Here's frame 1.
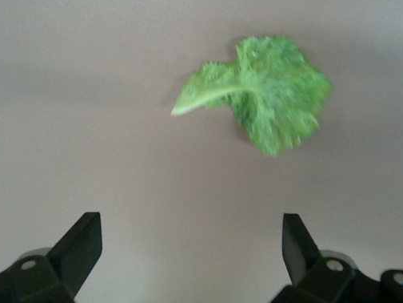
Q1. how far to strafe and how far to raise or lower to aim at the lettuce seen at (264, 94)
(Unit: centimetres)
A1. Right by 7.0 cm; up by 6.8 cm

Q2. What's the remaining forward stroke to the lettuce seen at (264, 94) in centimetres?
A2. 18.6 cm

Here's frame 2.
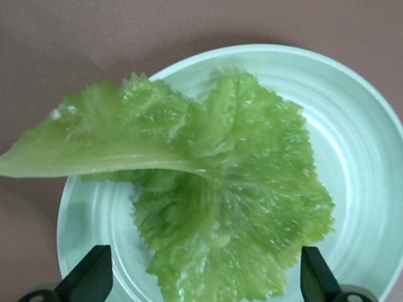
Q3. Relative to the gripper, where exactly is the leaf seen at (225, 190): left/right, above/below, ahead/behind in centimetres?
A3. Right by 1.0 cm; up by 3.9 cm; back by 0.1 cm

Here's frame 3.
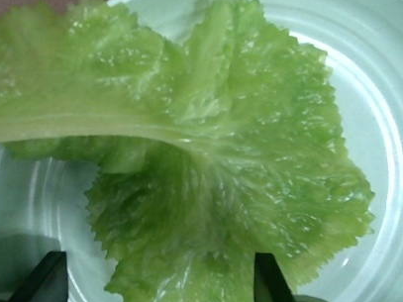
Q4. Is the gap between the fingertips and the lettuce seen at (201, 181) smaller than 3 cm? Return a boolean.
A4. False

